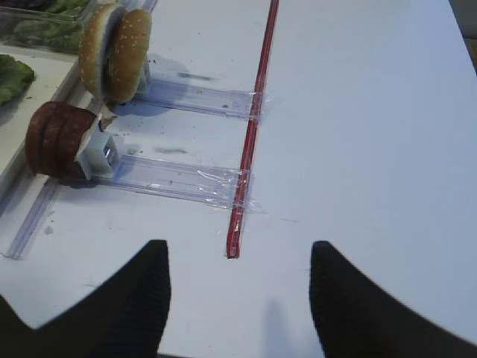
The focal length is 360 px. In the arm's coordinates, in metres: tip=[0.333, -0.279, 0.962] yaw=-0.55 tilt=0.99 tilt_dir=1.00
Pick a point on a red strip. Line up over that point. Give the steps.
Red strip: pixel (250, 142)
Spot straight below the gripper: (228, 352)
Gap right in the image ≈ 0.018 m
Gap up in the image ≈ 0.192 m
Image right, in the arm's axes = (cos(yaw), sin(yaw)) = (cos(-0.55), sin(-0.55)) = (0.853, -0.523)
Image up, in the arm's axes = (-sin(yaw), cos(yaw)) = (0.523, 0.853)
Move = gap right × image right + gap up × image up = 0.018 × (0.853, -0.523) + 0.192 × (0.523, 0.853) = (0.116, 0.154) m
Target = tip + move = (0.333, -0.279) + (0.116, 0.154) = (0.449, -0.125) m
Length of the move = √(0.116² + 0.154²) = 0.193 m
Lined up already (within 0.02 m)? 0.193 ≥ 0.02, so no
